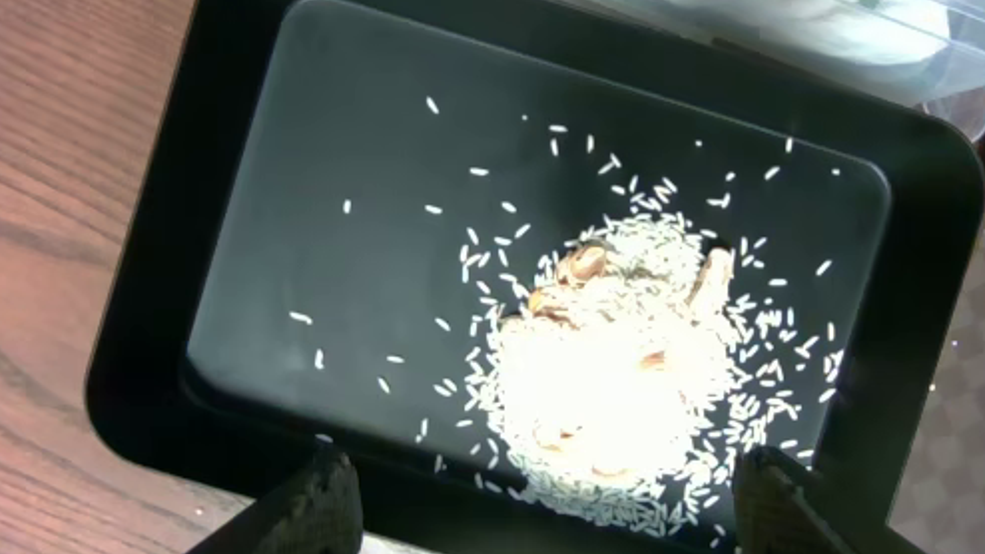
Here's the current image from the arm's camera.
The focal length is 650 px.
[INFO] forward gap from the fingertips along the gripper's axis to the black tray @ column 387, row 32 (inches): 7
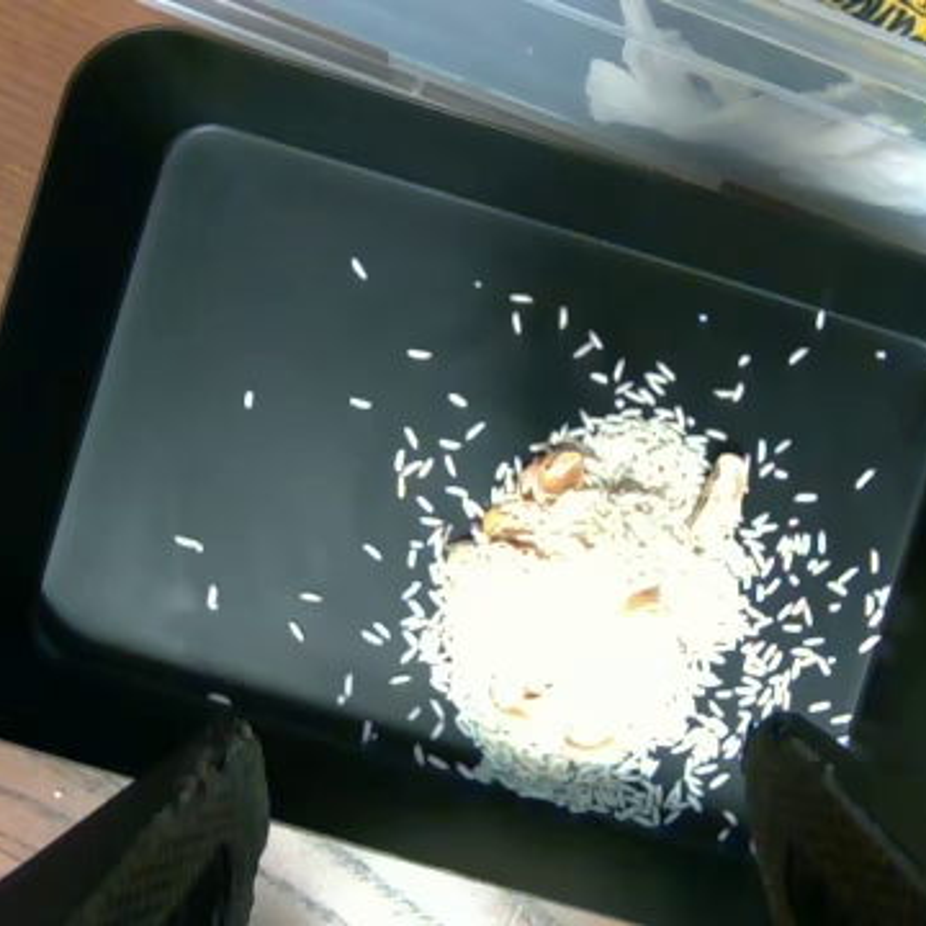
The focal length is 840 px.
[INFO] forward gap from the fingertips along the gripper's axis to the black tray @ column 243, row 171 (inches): 7
